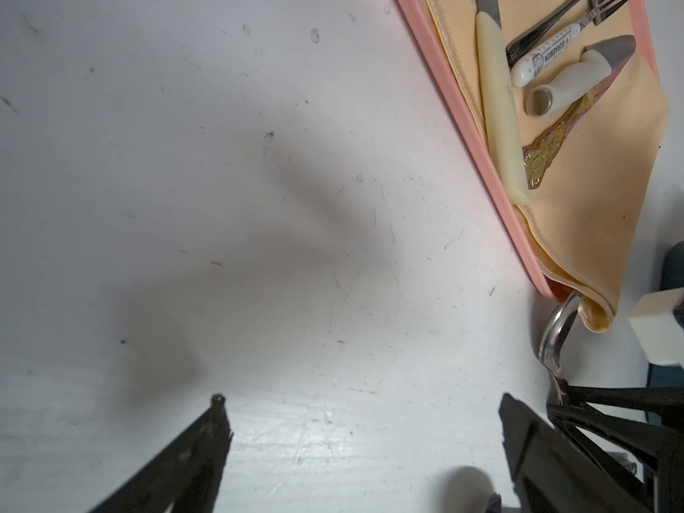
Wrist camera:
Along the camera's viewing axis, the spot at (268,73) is 4.7 in out.
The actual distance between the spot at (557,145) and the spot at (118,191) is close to 10.0 in.
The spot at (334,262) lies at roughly 5.3 in from the camera.
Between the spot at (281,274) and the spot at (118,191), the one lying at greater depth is the spot at (281,274).
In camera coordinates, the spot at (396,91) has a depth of 5.7 in.
